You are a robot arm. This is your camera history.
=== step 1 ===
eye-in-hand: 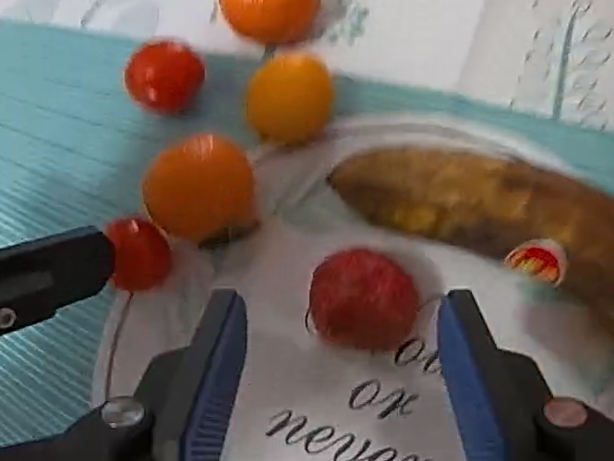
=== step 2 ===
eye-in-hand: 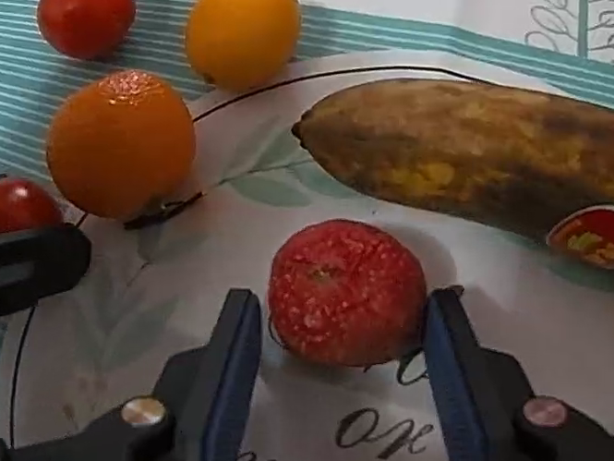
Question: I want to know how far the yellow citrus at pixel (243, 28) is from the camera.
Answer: 15.0 cm

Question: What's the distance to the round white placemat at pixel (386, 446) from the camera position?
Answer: 11.5 cm

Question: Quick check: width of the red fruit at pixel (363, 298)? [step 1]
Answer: 3.5 cm

